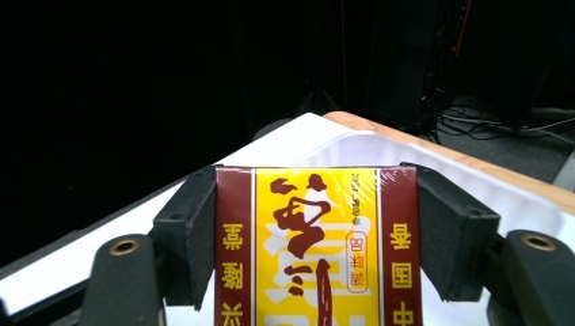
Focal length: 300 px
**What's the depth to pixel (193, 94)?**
The z-distance from the camera to pixel (193, 94) is 100.2 cm.

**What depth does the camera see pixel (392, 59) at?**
Pixel (392, 59) has a depth from the camera of 133.2 cm.

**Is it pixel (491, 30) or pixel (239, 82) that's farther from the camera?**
Between pixel (239, 82) and pixel (491, 30), the one that lies farther from the camera is pixel (491, 30).

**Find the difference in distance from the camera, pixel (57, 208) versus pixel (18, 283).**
In this image, pixel (57, 208) is behind pixel (18, 283) by roughly 64.5 cm.

